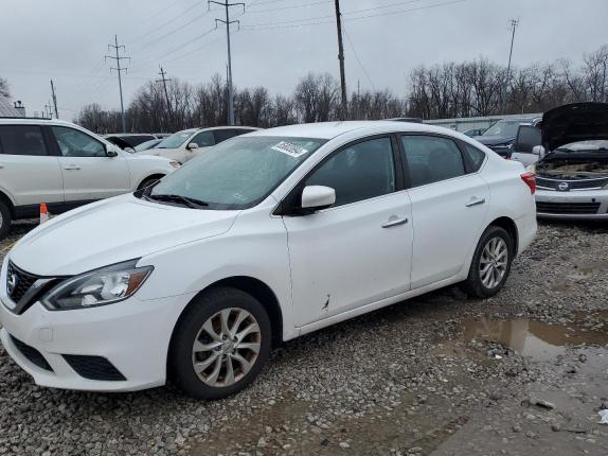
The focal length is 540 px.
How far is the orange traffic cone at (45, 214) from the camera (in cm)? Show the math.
Endpoints: (43, 203), (43, 223)
Physical size ≈ 23.4 cm
Size in pixels = 223 - 203 = 20 px
Distance from the camera = focal length · physical size / size in pixels = 540 · 23.4 / 20 = 631.8 cm
